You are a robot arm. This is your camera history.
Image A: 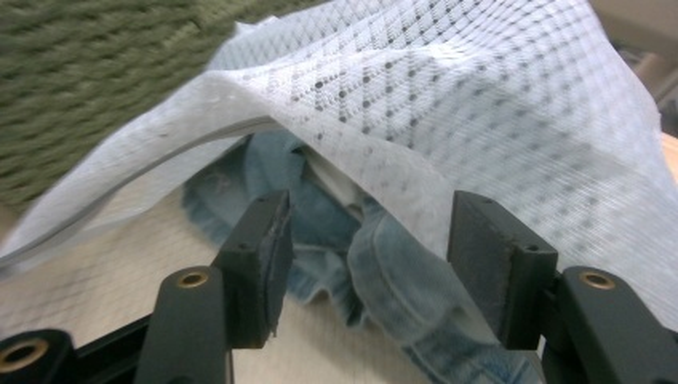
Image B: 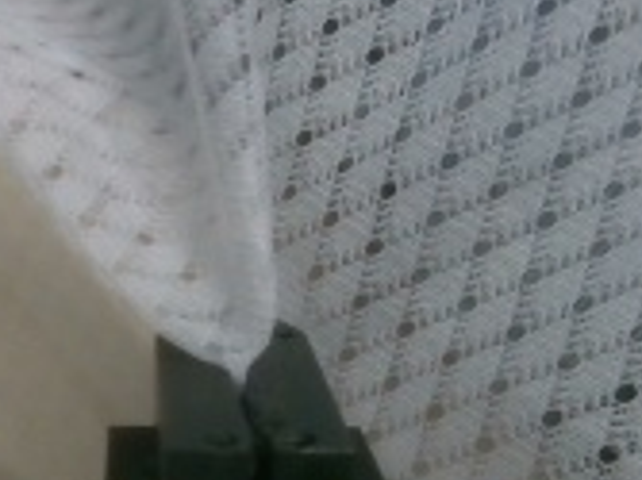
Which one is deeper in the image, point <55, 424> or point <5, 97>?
point <55, 424>

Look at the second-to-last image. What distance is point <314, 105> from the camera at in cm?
10

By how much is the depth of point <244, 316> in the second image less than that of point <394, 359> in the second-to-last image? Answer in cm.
8

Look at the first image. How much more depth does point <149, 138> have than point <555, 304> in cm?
6

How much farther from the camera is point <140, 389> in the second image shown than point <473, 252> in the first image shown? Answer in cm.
5

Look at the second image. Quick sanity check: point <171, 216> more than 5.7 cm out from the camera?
Yep

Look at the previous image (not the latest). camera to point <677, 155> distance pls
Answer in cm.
33

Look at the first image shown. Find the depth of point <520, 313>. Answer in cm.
7

